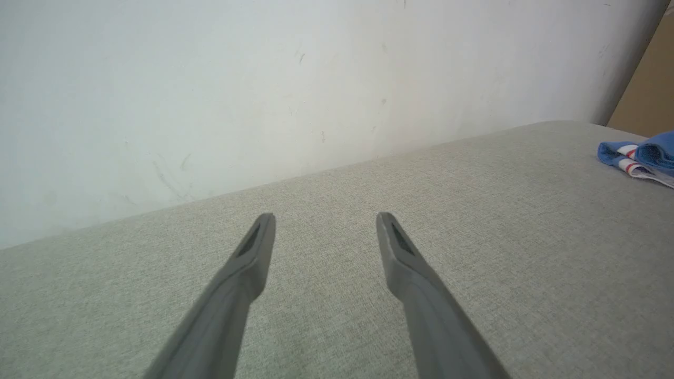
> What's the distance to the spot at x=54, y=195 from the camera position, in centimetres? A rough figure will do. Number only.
35
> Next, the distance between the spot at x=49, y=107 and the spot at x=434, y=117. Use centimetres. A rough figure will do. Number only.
62
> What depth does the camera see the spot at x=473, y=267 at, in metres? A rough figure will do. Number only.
0.17
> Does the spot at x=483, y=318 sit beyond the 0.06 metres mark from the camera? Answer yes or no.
yes
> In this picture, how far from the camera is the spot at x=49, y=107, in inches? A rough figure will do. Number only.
12
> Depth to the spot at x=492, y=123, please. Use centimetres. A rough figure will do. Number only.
65
